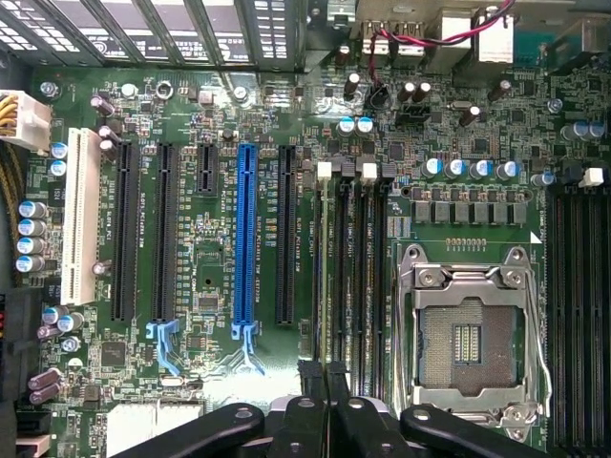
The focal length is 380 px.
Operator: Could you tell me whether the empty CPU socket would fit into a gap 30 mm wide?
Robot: nope
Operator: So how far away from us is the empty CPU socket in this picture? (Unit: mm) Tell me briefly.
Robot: Roughly 195 mm from the viewpoint.
